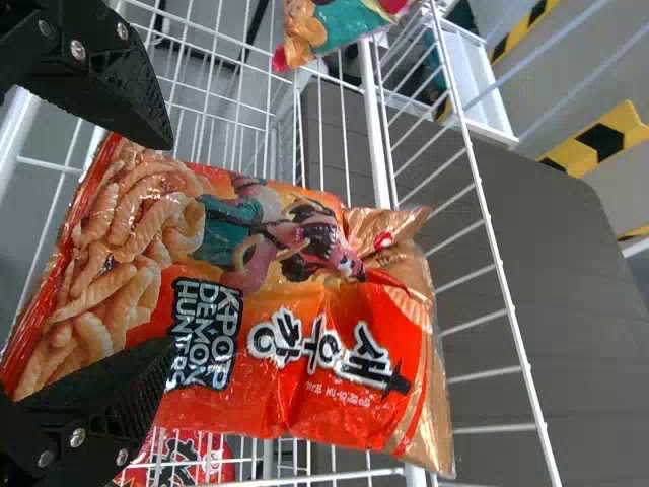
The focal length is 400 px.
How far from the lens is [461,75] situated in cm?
142.2

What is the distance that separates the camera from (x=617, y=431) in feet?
1.977

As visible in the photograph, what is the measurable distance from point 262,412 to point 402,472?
0.356 feet

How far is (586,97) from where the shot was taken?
128.0 cm

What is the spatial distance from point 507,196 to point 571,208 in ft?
0.645

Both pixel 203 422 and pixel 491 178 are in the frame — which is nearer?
pixel 203 422

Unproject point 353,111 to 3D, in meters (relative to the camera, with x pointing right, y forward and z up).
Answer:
(0.039, 0.650, 0.212)

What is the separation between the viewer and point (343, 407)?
193mm

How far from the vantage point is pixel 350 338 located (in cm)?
20.3

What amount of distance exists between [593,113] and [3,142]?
149.1cm

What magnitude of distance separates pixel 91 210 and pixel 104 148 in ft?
0.126

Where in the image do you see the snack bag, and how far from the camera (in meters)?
(304, 376), 0.201 meters

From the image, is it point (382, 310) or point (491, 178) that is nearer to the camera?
point (382, 310)

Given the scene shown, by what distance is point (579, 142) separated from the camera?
4.174ft

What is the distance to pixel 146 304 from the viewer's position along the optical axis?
175mm

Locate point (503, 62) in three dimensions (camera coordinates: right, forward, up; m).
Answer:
(0.720, 1.638, 0.740)

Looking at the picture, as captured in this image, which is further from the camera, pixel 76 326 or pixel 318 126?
pixel 318 126

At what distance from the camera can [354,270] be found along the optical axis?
21.4 cm
